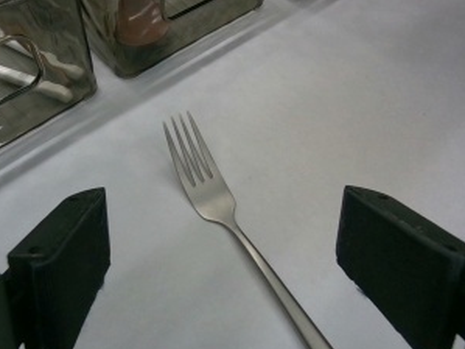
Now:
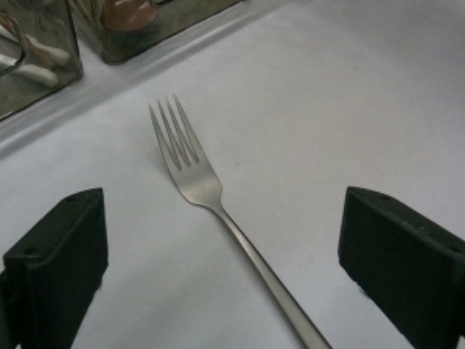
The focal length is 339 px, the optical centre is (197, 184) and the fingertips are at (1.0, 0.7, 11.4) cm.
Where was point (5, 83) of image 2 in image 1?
[23, 101]
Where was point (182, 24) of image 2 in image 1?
[194, 35]
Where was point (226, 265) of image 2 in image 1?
[236, 276]
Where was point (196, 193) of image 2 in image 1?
[211, 210]
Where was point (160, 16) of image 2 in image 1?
[173, 28]
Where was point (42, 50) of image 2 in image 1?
[58, 67]
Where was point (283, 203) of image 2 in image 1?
[296, 218]
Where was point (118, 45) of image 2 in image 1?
[131, 59]
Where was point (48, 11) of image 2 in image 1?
[64, 30]
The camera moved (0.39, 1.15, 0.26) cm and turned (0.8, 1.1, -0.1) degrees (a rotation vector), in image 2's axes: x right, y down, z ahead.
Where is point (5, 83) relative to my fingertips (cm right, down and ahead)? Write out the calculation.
In image 1: (23, 101)
Lens distortion: small
With the camera's turn undone = (23, 101) rotated by (-0.8, -1.1, 0.1) degrees = (15, 105)
Parallax in y = 105 - 83 = 22 px
Pixels from centre = 105 - 184 = -79 px
Depth = (focal length * move down - pixels from centre * move ahead) / parallax = (339 * 1.15 - (-79) * 0.26) / 22 = (389.85 - (-20.54)) / 22 = 410.39 / 22 = 18.7 cm
Right of the camera = (x - centre x) * depth / focal length = (5 - 197) * 18.7 / 339 = -10.6 cm
Down from the camera = (y - centre y) * depth / focal length = (83 - 184) * 18.7 / 339 = -5.6 cm
Offset = (right, down, depth) - fingertips = (-10.6, -5.6, 18.7) - (1.0, 0.7, 11.4) = (-11.6, -6.3, 7.3) cm
Between the fingers? no
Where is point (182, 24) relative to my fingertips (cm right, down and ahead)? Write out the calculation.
In image 1: (194, 35)
Lens distortion: small
With the camera's turn undone = (194, 35) rotated by (-0.8, -1.1, 0.1) degrees = (188, 41)
Parallax in y = 41 - 24 = 17 px
Pixels from centre = 41 - 184 = -143 px
Depth = (focal length * move down - pixels from centre * move ahead) / parallax = (339 * 1.15 - (-143) * 0.26) / 17 = (389.85 - (-37.18)) / 17 = 427.03 / 17 = 25.1 cm
Right of the camera = (x - centre x) * depth / focal length = (182 - 197) * 25.1 / 339 = -1.1 cm
Down from the camera = (y - centre y) * depth / focal length = (24 - 184) * 25.1 / 339 = -11.8 cm
Offset = (right, down, depth) - fingertips = (-1.1, -11.8, 25.1) - (1.0, 0.7, 11.4) = (-2.1, -12.5, 13.7) cm
Between the fingers? no
